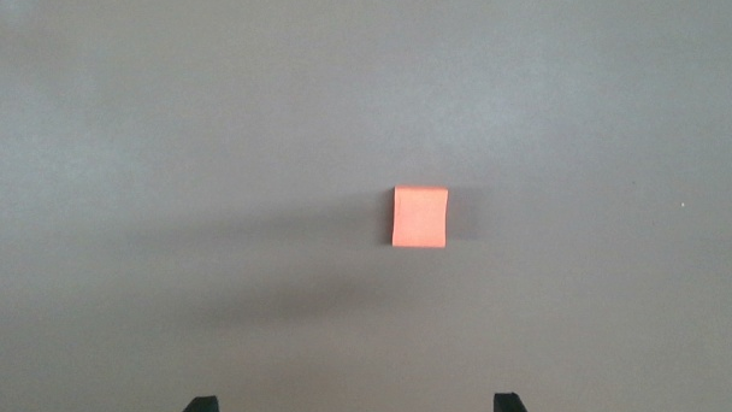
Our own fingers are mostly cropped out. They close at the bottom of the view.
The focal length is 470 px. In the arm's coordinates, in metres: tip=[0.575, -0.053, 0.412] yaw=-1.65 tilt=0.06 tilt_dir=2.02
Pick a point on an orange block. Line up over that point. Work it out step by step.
Orange block: pixel (418, 206)
Going straight down, the gripper lands at: (391, 238)
Gap right in the image ≈ 0.030 m
Gap up in the image ≈ 0.036 m
Image right, in the arm's axes = (cos(yaw), sin(yaw)) = (cos(-1.65), sin(-1.65)) = (-0.079, -0.997)
Image up, in the arm's axes = (-sin(yaw), cos(yaw)) = (0.997, -0.079)
Move = gap right · image right + gap up · image up = 0.030 · (-0.079, -0.997) + 0.036 · (0.997, -0.079) = (0.034, -0.033) m
Goal = tip + move = (0.575, -0.053) + (0.034, -0.033) = (0.609, -0.086) m
Length of the move = √(0.034² + (-0.033)²) = 0.047 m
Lined up before the move (within 0.02 m)? 0.047 ≥ 0.02, so no
